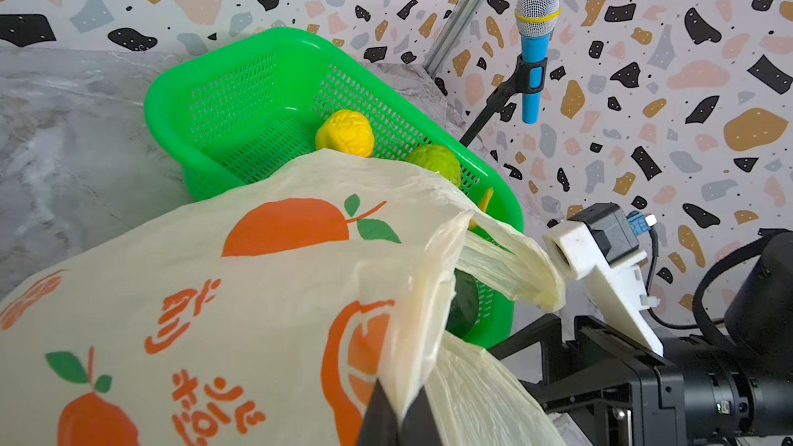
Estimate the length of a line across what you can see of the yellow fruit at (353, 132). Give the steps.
Real span ≈ 6.4 cm
Opposite edges: (321, 127), (373, 136)
Span in pixels = sqrt((373 - 321)^2 + (136 - 127)^2) = 53 px
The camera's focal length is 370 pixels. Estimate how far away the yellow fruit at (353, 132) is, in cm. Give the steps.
Distance from the camera = focal length * real span / span in pixels = 370 * 6.4 / 53 = 44.7 cm
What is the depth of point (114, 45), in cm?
44.3
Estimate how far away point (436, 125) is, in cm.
48.7
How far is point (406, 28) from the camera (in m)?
0.731
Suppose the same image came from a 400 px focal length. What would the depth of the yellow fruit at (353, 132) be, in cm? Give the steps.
Distance from the camera = focal length * real span / span in pixels = 400 * 6.4 / 53 = 48.3 cm
